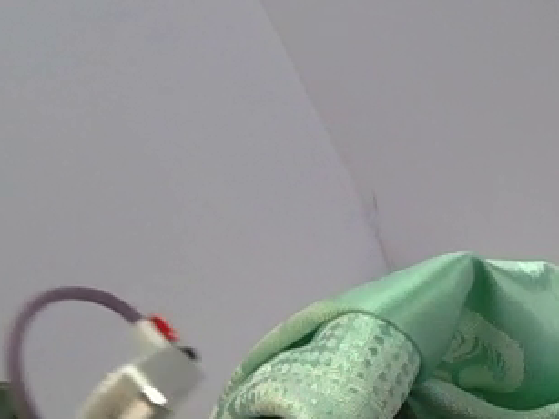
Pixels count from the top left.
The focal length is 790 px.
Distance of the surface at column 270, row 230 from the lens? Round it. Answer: 42 in
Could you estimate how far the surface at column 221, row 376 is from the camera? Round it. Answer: 41 in
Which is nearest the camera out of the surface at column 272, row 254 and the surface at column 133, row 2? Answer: The surface at column 133, row 2
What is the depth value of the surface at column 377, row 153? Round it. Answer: 42 in
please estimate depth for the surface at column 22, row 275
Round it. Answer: 35 in
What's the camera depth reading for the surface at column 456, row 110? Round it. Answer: 35 in
